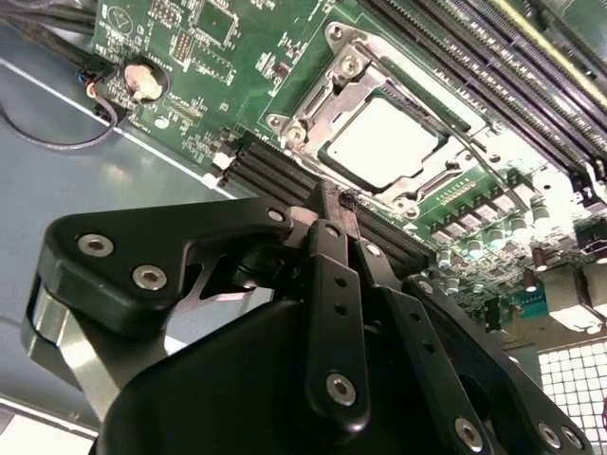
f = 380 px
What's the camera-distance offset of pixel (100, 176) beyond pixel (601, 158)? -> 4.1 centimeters
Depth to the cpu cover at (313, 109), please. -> 17.7 centimeters
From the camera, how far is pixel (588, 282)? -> 20.7 centimeters
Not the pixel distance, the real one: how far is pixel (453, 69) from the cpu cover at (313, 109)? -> 6.2 centimeters
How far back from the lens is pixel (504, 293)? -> 25.5 centimeters
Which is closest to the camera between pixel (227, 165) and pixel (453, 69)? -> Pixel (453, 69)
